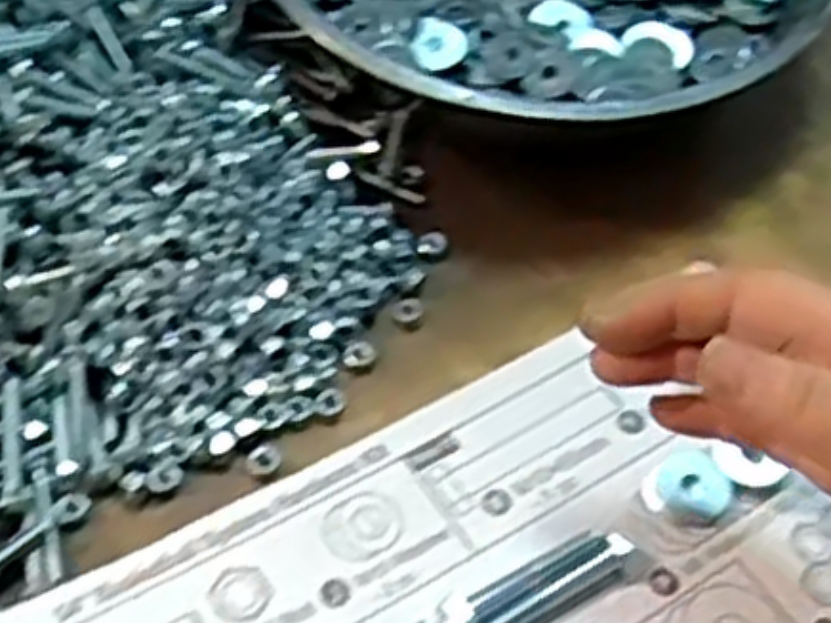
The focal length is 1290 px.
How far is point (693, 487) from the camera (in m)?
0.406
